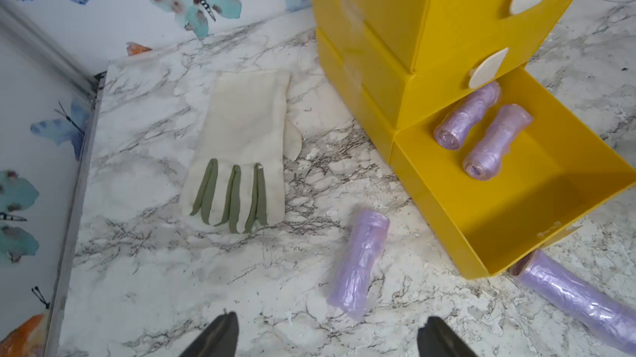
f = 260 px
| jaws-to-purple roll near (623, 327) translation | right 27 cm, then down 12 cm, then forward 9 cm |
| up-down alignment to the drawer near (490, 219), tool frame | down 9 cm |
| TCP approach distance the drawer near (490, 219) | 19 cm |
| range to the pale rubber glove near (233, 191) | 35 cm |
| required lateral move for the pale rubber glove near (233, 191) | left |
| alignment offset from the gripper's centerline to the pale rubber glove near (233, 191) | left 12 cm, then down 8 cm |
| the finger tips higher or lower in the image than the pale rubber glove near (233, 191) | lower |
